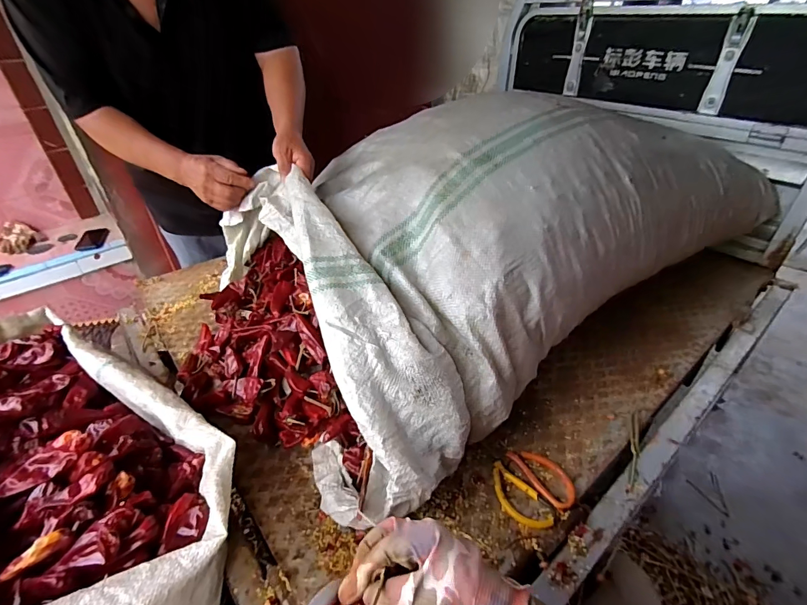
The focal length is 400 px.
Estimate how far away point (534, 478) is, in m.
0.532
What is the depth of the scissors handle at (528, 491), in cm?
51.1
